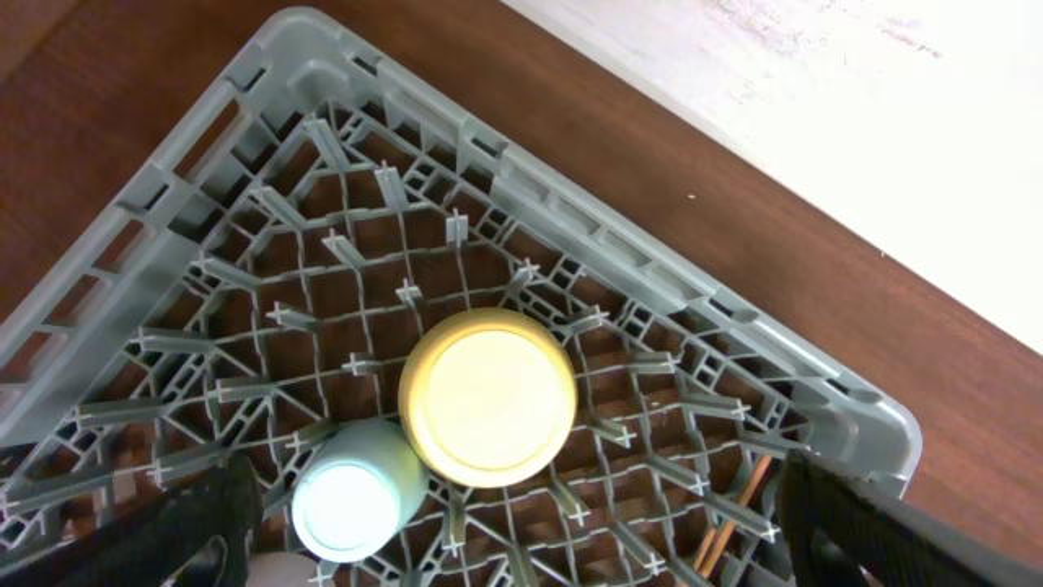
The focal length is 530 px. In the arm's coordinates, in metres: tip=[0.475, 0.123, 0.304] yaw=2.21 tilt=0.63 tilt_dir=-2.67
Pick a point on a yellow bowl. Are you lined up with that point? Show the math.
Yellow bowl: pixel (486, 388)
Where the gripper would land if lowered vertically: (474, 413)
Error right in the picture ≈ 0.006 m
Error up in the picture ≈ 0.015 m
Picture right, in the arm's axes = (cos(yaw), sin(yaw)) = (cos(2.21), sin(2.21)) = (-0.597, 0.803)
Picture up, in the arm's axes = (-sin(yaw), cos(yaw)) = (-0.803, -0.597)
Move = error right × picture right + error up × picture up = 0.006 × (-0.597, 0.803) + 0.015 × (-0.803, -0.597) = (-0.016, -0.004) m
Target = tip + move = (0.475, 0.123) + (-0.016, -0.004) = (0.459, 0.119) m
Distance to move = √((-0.016)² + (-0.004)²) = 0.016 m
Lined up (within 0.02 m)? 0.016 < 0.02, so yes
